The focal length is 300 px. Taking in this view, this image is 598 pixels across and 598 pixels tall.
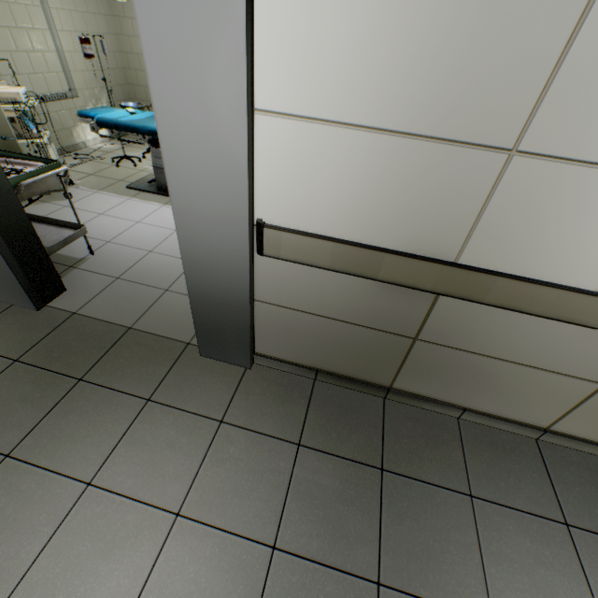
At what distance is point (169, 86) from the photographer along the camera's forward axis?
1.13m

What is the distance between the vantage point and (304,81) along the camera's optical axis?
1088mm

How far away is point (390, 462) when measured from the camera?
1.78 meters

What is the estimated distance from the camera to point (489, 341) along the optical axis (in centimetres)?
160

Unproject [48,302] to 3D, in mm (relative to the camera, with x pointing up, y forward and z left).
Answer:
(-27, 2463, 2067)

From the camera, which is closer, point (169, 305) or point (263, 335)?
point (263, 335)

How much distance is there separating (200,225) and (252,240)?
27 centimetres

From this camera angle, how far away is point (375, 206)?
4.28 feet

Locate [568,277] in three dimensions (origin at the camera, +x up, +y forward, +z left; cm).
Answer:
(9, 129, -117)

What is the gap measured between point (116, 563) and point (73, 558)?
7.6 inches

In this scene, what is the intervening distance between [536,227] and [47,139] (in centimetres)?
487

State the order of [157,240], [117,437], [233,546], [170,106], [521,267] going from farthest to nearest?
1. [157,240]
2. [117,437]
3. [233,546]
4. [521,267]
5. [170,106]

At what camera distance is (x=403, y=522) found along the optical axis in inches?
61.2

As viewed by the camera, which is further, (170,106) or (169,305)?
(169,305)

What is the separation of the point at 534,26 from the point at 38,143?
14.9ft

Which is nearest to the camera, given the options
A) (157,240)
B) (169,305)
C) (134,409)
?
(134,409)

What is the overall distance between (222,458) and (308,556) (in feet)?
2.10

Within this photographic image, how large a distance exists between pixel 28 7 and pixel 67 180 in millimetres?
2536

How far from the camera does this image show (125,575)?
51.6 inches

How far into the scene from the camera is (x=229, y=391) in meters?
2.03

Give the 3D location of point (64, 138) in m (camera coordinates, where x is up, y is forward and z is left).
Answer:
(2.69, 5.02, 3.93)

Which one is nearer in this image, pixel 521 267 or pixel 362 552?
pixel 521 267

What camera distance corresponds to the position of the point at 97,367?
2066 millimetres
